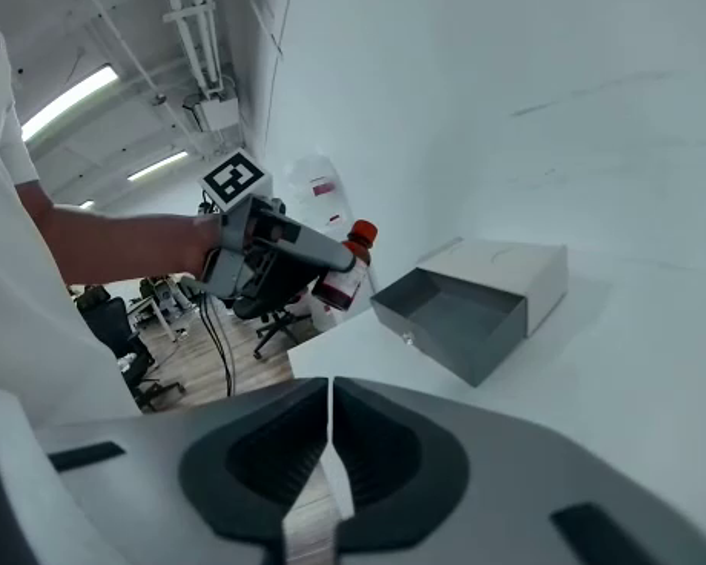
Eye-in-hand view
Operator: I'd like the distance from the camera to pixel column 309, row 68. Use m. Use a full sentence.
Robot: From where the picture was taken, pixel column 309, row 68 is about 0.848 m away.
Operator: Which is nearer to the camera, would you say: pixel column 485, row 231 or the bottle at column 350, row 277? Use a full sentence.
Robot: Between pixel column 485, row 231 and the bottle at column 350, row 277, the lens is nearest to the bottle at column 350, row 277.
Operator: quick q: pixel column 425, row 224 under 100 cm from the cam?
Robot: Yes
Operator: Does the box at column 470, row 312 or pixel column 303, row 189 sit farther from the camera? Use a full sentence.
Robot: Given the box at column 470, row 312 and pixel column 303, row 189, the farther one from the lens is pixel column 303, row 189.
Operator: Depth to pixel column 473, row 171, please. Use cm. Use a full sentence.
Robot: The estimated depth of pixel column 473, row 171 from the camera is 50.4 cm.
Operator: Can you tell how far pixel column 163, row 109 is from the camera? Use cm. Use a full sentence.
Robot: The camera sees pixel column 163, row 109 at a depth of 198.7 cm.
